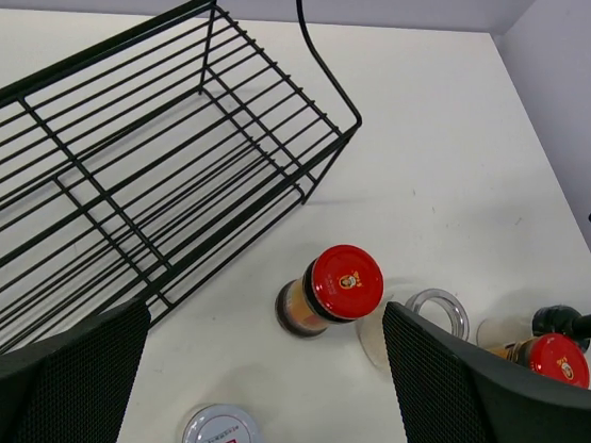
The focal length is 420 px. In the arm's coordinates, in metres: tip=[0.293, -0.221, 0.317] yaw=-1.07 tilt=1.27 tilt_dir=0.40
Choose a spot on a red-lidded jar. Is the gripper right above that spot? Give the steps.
Red-lidded jar: pixel (329, 290)
Spot straight below the gripper: (183, 379)
Offset right in the image ≈ 0.102 m
Offset up in the image ≈ 0.065 m
Image right, in the arm's axes = (cos(yaw), sin(yaw)) = (cos(-1.07), sin(-1.07)) = (0.480, -0.877)
Image up, in the arm's axes = (-sin(yaw), cos(yaw)) = (0.877, 0.480)
Move = offset right × image right + offset up × image up = 0.102 × (0.480, -0.877) + 0.065 × (0.877, 0.480) = (0.106, -0.058) m
Goal = tip + move = (0.293, -0.221) + (0.106, -0.058) = (0.399, -0.279) m
Distance to move = √(0.106² + (-0.058)²) = 0.121 m
Lined up (within 0.02 m)? 0.121 ≥ 0.02, so no
